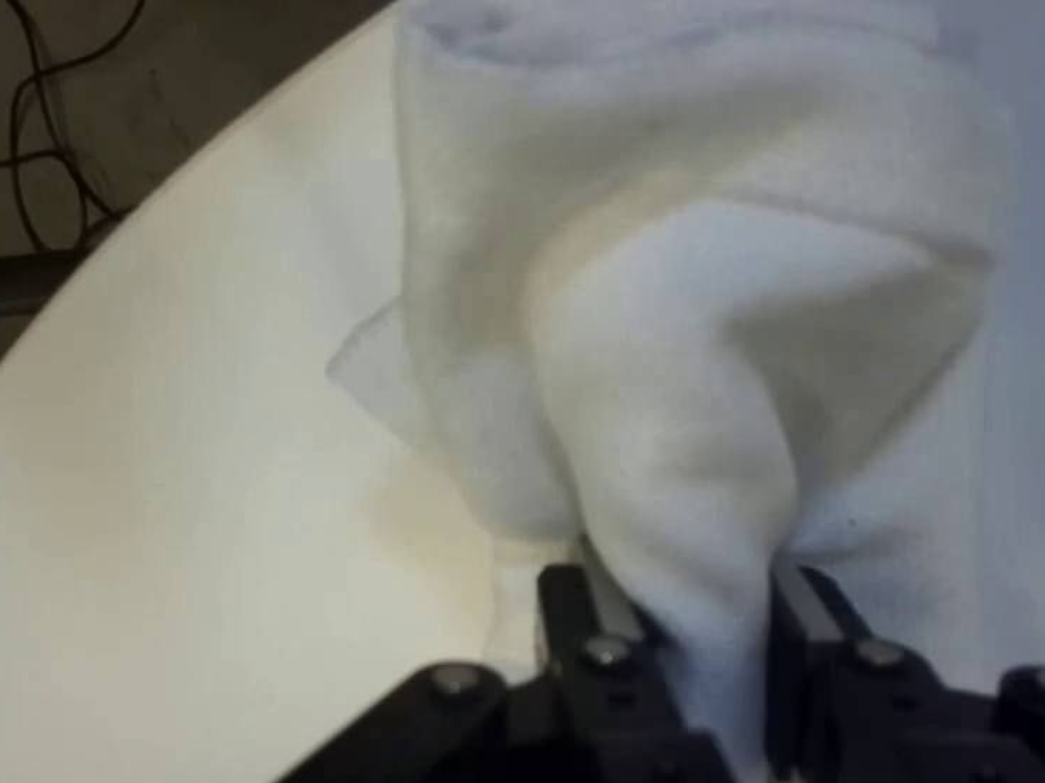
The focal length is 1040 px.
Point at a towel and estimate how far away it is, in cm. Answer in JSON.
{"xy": [670, 355], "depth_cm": 13.9}
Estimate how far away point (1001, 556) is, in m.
0.171
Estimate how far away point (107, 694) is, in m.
0.268
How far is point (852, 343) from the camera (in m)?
0.148
